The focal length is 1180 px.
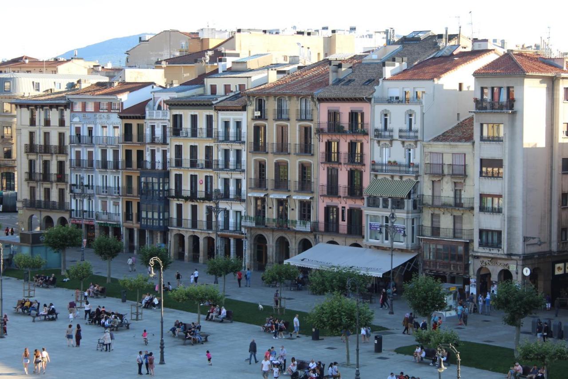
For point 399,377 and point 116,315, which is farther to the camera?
point 116,315

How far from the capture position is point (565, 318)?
79188 millimetres

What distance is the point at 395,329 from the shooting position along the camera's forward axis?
76.6 m

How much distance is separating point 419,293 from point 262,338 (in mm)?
10243

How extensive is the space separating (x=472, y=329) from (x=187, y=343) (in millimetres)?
18500

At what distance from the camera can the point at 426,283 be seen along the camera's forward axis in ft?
236

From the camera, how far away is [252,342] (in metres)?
66.4

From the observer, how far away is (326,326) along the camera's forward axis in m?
67.2

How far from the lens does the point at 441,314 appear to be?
7962 cm

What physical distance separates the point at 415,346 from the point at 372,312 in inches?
137

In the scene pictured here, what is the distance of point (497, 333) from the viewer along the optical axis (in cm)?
7519

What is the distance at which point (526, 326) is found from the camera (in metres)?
77.4

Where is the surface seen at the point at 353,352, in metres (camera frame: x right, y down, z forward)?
(4.03, 9.49, 68.88)

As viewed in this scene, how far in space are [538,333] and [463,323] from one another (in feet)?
21.3

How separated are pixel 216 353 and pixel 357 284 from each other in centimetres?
1260

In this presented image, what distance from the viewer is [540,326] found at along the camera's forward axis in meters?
72.9

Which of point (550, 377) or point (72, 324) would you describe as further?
point (72, 324)

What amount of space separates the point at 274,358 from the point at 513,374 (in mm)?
13107

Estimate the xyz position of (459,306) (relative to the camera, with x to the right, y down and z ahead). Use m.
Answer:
(11.84, 7.88, 79.25)

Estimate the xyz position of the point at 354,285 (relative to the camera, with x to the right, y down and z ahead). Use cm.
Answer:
(480, 650, 7994)

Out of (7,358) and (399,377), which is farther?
(7,358)
